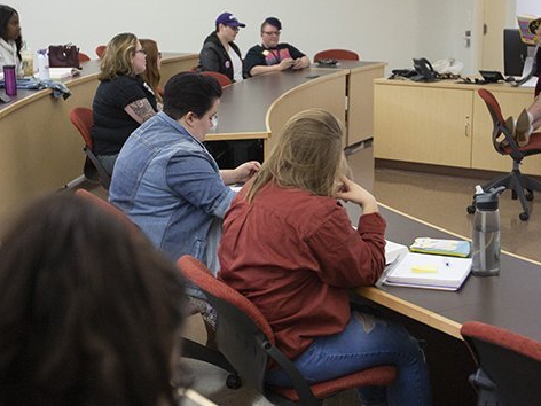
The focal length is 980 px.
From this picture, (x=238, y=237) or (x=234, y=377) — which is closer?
(x=238, y=237)

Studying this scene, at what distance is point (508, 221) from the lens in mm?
6396

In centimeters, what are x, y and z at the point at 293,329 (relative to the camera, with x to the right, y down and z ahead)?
(7, 38, 290)

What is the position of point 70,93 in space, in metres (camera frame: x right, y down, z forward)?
(-1.49, -0.81, 7.36)

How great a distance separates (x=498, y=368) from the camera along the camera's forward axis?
232 centimetres

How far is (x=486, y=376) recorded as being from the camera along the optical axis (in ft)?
8.01

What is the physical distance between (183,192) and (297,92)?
13.3 ft

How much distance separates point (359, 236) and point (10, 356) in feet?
6.70

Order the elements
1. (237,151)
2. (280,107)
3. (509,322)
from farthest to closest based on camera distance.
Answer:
(280,107)
(237,151)
(509,322)

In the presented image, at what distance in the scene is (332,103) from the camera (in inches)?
342

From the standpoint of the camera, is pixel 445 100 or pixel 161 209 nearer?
pixel 161 209

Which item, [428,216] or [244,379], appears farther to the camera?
[428,216]

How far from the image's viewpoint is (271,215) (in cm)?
291

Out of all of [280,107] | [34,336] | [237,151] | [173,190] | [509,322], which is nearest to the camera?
[34,336]

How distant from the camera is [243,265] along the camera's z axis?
9.66ft

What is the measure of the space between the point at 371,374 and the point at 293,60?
6.36 meters

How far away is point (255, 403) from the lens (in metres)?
3.71

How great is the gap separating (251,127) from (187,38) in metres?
6.36

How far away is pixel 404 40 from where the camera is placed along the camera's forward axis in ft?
39.2

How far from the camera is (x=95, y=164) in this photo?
5.79m

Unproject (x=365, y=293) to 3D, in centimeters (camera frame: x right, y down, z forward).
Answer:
(29, 27, 293)

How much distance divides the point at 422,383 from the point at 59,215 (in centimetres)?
224

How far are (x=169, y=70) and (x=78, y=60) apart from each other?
1481 mm
